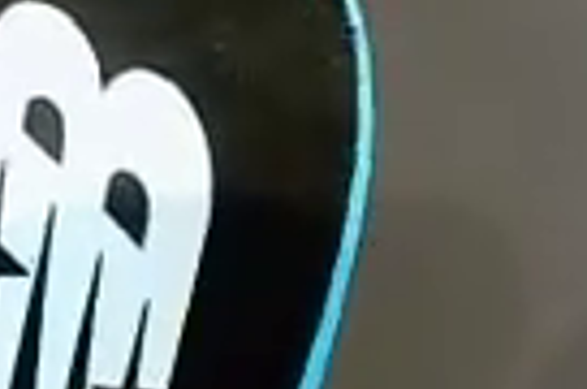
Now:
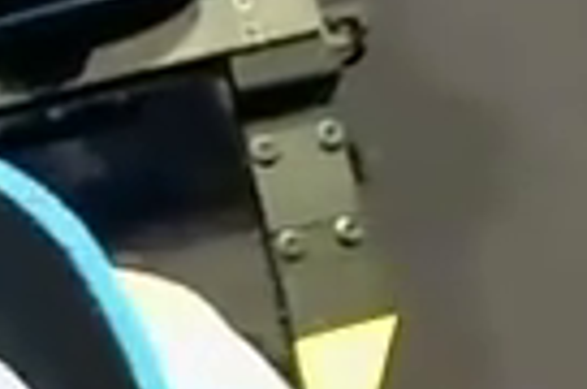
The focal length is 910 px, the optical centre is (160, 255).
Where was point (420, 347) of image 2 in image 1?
hidden
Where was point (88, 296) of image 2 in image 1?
moved
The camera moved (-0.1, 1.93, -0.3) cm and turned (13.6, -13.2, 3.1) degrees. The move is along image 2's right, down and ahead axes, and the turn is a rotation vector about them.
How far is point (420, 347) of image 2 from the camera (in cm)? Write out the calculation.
Same point in image 1: hidden, so can't triangulate
Estimated depth ≈ 22.2 cm
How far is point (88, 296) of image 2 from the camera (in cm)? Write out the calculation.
Same point in image 1: it moved, so can't triangulate
Estimated depth ≈ 9.6 cm
